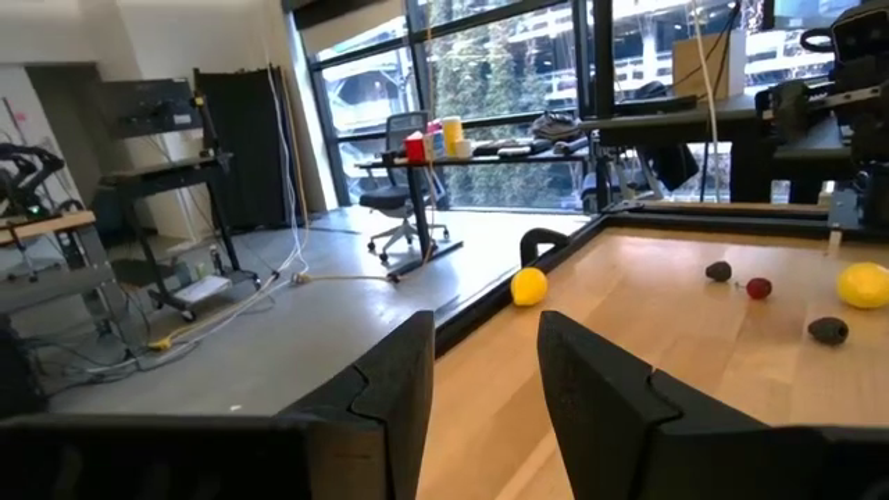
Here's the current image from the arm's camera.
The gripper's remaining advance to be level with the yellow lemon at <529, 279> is 15.2 in.
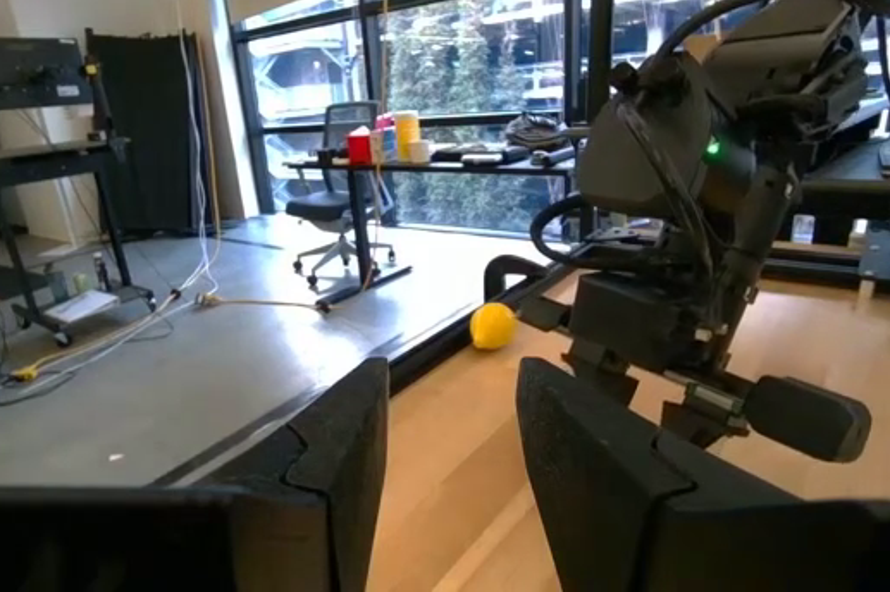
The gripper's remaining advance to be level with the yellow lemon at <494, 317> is 15.3 in.
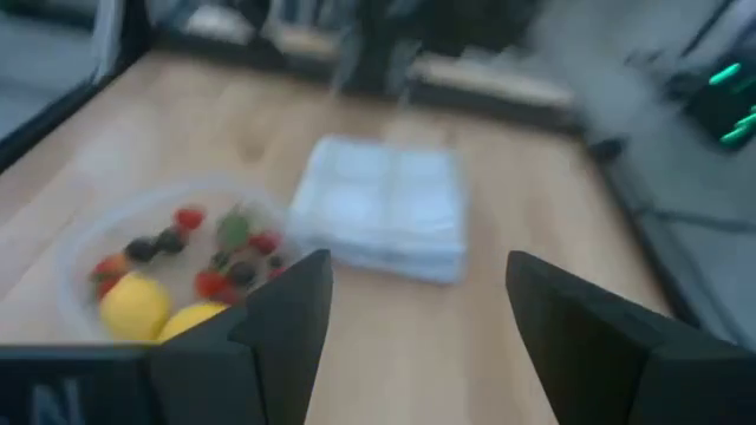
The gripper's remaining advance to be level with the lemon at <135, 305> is 5.1 in.
